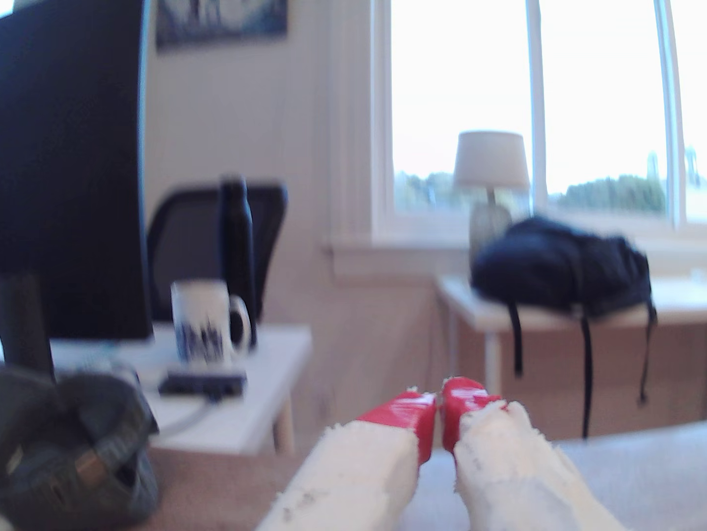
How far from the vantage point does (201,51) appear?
1532mm

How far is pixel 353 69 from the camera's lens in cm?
151.7

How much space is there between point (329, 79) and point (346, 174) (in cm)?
26.0

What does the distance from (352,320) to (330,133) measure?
1.628ft

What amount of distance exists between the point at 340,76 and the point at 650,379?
1236mm

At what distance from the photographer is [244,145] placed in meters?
1.571

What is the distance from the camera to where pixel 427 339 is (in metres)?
1.601

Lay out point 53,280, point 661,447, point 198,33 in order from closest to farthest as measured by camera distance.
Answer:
1. point 661,447
2. point 53,280
3. point 198,33

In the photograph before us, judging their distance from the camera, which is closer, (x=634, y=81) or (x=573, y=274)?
(x=573, y=274)

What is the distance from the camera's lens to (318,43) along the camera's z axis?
151.0cm

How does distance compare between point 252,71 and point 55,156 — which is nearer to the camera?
point 55,156

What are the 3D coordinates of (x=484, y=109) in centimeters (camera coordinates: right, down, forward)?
(35.0, -42.3, 156.5)

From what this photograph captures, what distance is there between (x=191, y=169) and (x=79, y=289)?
105.3 cm

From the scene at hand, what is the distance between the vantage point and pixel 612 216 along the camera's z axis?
5.236 feet

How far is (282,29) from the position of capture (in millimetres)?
1510

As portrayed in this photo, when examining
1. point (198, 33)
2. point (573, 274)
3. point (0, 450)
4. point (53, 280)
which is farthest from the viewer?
point (198, 33)

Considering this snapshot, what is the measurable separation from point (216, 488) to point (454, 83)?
1.353 m

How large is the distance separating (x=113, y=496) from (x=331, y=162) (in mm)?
1287

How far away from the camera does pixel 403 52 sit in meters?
1.547

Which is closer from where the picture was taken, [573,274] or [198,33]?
[573,274]

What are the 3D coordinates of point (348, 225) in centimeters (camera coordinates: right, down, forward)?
(-1.4, -10.4, 158.1)

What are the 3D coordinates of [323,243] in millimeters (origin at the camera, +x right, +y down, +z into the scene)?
(-78, -59, 1591)

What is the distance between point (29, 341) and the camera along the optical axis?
520mm
